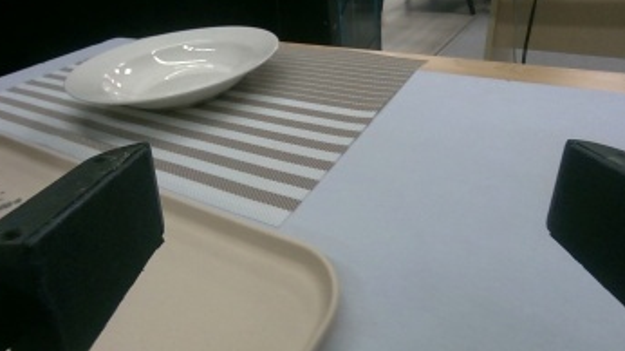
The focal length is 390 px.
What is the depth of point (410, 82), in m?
0.386
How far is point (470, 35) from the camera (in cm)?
267.6
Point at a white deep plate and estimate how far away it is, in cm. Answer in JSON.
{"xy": [168, 69], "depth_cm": 45.5}
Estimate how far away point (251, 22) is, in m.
1.401
